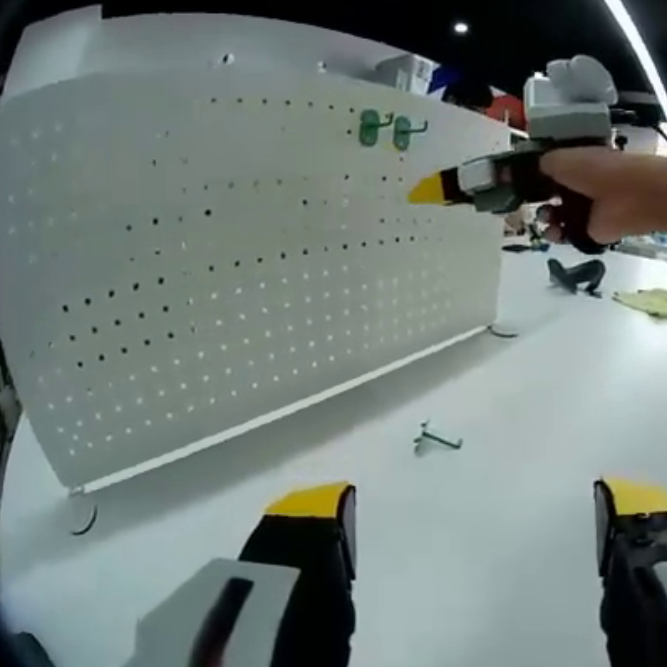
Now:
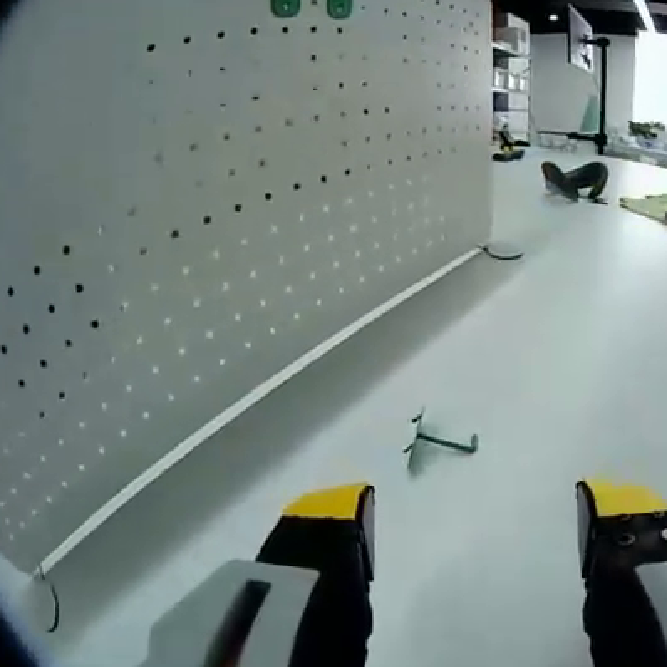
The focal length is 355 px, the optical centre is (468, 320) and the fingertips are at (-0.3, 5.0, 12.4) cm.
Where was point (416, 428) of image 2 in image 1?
[422, 429]
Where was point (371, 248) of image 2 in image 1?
[399, 313]
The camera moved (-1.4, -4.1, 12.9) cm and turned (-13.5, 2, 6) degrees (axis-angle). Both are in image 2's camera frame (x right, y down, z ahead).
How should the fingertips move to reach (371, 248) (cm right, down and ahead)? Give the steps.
Match in image 1: (399, 313)
Lens distortion: too large to triangulate
Depth ≈ 32.7 cm
Right of the camera ≈ -9.4 cm
Down from the camera ≈ -6.8 cm
From the fingertips = (right, down, depth) - fingertips = (-9.4, -6.8, 32.7) - (-0.3, 5.0, 12.4) = (-9.1, -11.8, 20.3) cm
Between the fingers? no
